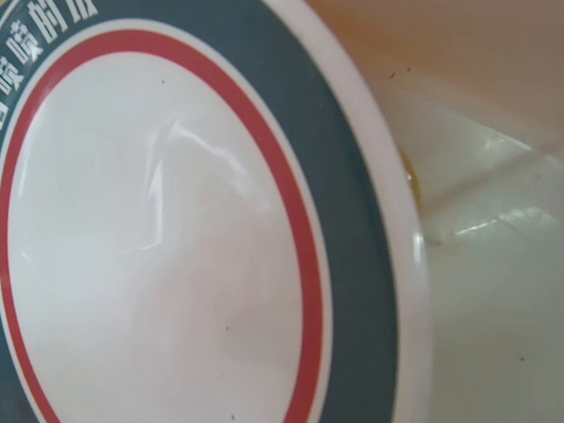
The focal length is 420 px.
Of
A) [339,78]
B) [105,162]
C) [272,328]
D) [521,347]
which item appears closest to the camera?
[339,78]

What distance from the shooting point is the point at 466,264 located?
0.143m

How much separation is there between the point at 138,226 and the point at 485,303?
0.107 m

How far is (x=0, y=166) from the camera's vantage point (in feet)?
0.450

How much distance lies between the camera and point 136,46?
0.354 ft

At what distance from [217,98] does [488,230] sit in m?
0.090

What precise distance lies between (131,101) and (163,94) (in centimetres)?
1.3

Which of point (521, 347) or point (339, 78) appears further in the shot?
point (521, 347)

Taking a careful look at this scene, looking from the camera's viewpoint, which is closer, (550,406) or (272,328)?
(272,328)

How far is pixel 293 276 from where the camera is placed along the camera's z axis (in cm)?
9.2

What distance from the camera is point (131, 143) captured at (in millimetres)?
118

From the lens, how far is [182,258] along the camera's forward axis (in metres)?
0.114

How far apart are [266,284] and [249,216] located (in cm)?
1.6

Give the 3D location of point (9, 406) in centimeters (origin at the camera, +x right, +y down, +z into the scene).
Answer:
(-10.8, 7.3, 14.2)

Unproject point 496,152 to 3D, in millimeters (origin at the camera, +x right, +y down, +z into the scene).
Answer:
(58, -15, 139)

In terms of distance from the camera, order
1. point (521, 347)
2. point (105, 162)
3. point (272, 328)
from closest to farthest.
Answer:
1. point (272, 328)
2. point (105, 162)
3. point (521, 347)

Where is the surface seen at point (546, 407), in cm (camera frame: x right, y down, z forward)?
(7.4, 5.4, 14.2)

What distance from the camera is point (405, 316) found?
0.242 ft

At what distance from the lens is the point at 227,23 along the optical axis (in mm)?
90

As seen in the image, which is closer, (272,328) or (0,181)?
(272,328)

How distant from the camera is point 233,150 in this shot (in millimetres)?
100

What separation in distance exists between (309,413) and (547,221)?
90 mm

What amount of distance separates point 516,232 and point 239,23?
0.100 metres
